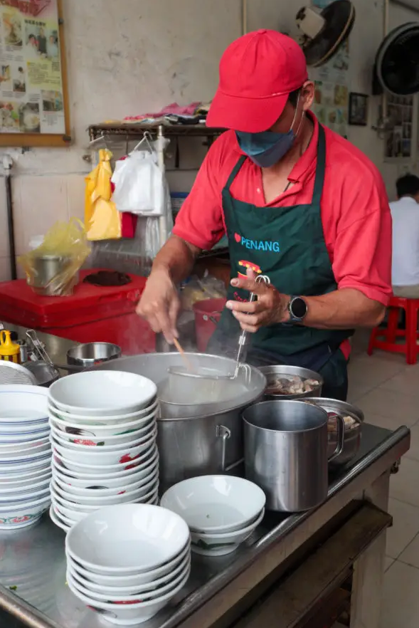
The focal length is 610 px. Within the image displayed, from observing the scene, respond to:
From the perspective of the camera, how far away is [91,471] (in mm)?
1021

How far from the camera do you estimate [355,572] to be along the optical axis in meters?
1.53

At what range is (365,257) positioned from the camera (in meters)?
1.71

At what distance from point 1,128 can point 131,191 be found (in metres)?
0.75

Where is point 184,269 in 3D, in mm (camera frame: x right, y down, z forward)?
(-86, -153, 2088)

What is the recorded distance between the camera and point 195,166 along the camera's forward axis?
4.40m

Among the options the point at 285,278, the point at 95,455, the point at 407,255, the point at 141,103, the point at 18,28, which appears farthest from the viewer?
the point at 407,255

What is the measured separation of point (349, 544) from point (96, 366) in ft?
2.33

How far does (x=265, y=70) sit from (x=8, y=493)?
120cm

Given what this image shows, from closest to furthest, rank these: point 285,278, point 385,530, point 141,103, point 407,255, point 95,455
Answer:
point 95,455
point 385,530
point 285,278
point 141,103
point 407,255

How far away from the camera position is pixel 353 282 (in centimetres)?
171

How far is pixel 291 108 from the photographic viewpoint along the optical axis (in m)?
1.70

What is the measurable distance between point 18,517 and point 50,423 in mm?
198

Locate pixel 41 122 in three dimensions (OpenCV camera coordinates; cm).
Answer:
(-94, -107, 337)

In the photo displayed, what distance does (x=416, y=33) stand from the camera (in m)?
5.84

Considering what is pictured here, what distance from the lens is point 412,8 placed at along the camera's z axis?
6.68 metres

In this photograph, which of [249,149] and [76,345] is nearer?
[249,149]

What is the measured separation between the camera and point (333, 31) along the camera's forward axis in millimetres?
4842

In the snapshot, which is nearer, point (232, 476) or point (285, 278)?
point (232, 476)

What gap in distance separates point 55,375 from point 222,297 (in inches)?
87.4

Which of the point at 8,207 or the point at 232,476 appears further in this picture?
the point at 8,207

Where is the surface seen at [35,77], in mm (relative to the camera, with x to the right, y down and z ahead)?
(-955, -1301, 3304)

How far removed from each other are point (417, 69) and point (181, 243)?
502cm
